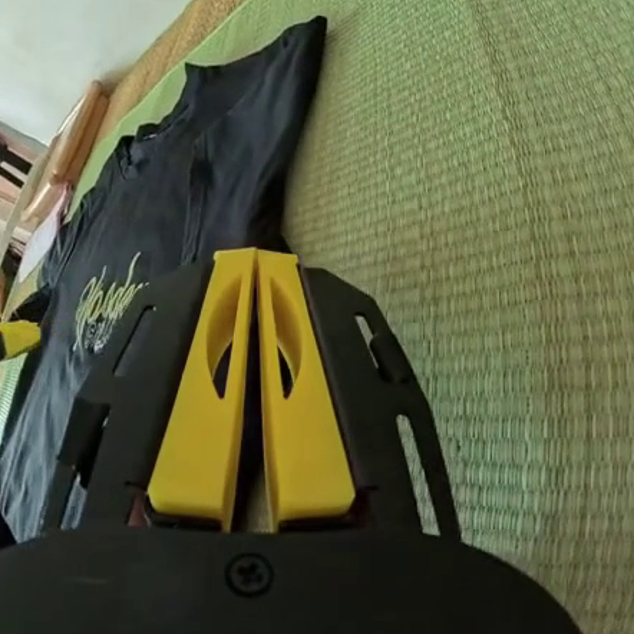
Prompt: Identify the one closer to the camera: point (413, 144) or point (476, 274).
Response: point (476, 274)

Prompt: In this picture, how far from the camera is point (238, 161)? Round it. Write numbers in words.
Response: thirty-five centimetres

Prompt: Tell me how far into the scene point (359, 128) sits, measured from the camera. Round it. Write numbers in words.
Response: twenty-six centimetres

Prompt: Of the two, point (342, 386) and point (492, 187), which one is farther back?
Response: point (492, 187)

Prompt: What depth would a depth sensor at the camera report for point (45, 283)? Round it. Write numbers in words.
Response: seventy-eight centimetres

